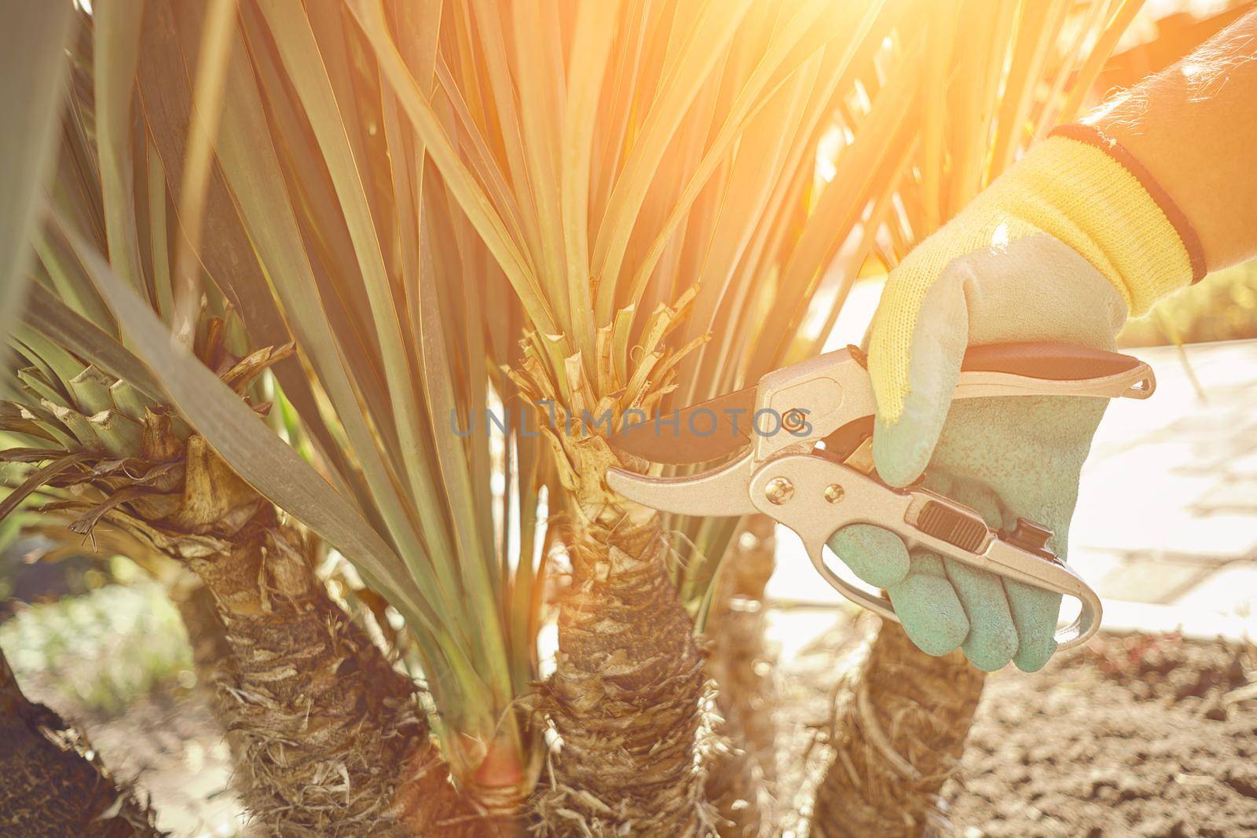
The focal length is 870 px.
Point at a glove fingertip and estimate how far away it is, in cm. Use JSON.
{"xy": [930, 613], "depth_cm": 31.8}
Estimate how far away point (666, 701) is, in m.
0.316
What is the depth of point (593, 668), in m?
0.308
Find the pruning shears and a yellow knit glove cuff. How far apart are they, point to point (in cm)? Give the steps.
Pruning shears: at (841, 475), depth ≈ 31.7 cm
Yellow knit glove cuff: at (1105, 214), depth ≈ 32.3 cm
Gap across the image ≈ 13.9 cm
Depth gap = 32.3 - 31.7 = 0.6 cm
Straight-line distance = √(gap across the image² + depth gap²) = √(13.9² + 0.6²) = 13.9 cm
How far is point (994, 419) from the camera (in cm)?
32.8
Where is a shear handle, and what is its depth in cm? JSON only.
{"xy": [902, 515], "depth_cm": 31.7}
